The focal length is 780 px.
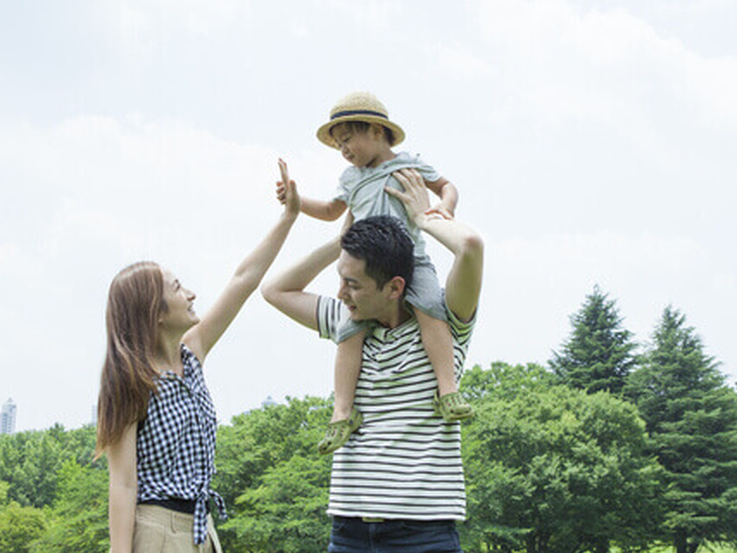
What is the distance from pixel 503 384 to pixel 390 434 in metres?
31.0

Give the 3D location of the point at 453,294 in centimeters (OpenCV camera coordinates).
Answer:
(23, 5, 216)

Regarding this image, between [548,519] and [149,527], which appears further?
[548,519]

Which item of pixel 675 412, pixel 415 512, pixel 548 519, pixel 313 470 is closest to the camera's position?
pixel 415 512

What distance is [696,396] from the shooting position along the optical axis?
30843 millimetres

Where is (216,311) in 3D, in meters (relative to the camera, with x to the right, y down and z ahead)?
(-0.52, 0.12, 2.64)

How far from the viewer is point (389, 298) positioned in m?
2.19

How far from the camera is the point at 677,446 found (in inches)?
1187

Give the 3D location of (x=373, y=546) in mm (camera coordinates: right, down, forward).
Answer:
(14, 727, 2085)

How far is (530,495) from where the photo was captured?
2362 centimetres

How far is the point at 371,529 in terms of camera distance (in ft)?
6.85

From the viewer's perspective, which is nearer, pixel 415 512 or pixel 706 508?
pixel 415 512

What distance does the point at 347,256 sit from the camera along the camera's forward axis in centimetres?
215

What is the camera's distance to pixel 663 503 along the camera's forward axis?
28.1 meters

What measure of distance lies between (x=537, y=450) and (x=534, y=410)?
6.15ft

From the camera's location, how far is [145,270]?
2.35m

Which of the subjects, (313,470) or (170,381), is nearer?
(170,381)

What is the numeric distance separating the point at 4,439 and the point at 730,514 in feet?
154

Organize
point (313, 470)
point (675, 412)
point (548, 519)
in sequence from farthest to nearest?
1. point (675, 412)
2. point (548, 519)
3. point (313, 470)

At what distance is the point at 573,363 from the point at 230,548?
19.0 metres

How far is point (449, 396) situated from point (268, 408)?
23000 mm

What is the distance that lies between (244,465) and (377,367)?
68.2 feet

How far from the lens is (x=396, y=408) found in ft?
7.17
